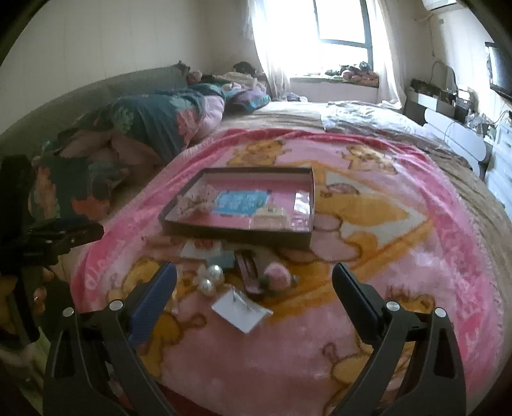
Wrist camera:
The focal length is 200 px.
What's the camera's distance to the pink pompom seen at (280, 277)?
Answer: It's roughly 24.3 cm from the lens.
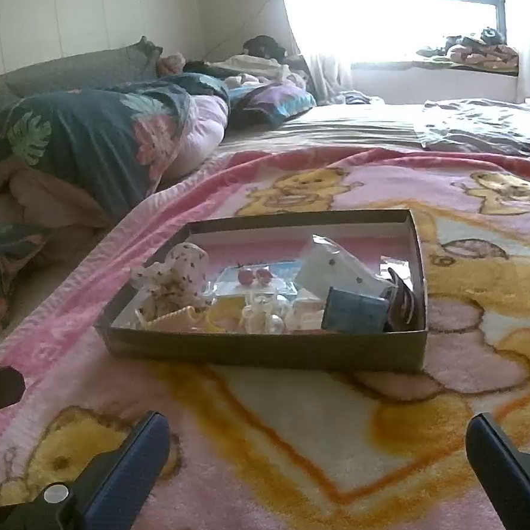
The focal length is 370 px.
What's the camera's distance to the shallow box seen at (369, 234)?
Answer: It's roughly 44.3 cm from the lens.
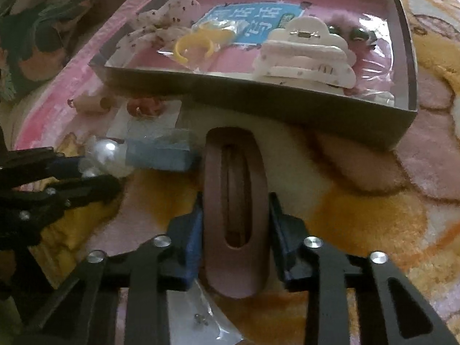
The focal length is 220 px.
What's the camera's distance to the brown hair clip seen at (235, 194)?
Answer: It's roughly 11.3 cm from the lens.
